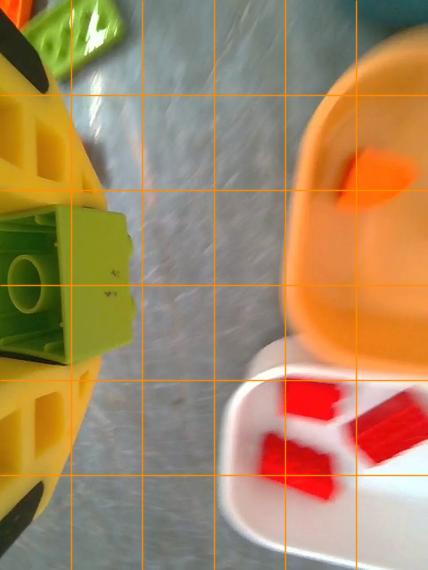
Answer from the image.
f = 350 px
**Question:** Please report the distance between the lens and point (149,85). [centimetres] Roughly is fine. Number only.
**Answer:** 23

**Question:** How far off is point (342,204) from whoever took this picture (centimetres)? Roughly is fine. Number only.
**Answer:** 20

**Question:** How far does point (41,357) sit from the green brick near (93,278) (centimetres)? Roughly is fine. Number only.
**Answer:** 2

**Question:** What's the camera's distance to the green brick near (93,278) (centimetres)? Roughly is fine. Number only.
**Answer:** 8

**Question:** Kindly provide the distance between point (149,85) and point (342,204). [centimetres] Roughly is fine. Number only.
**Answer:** 15

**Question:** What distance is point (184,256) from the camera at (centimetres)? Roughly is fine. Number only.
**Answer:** 27

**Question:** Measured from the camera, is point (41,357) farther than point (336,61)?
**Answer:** Nope

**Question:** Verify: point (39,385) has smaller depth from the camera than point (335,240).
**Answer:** Yep

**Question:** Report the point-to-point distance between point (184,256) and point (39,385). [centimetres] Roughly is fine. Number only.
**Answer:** 21

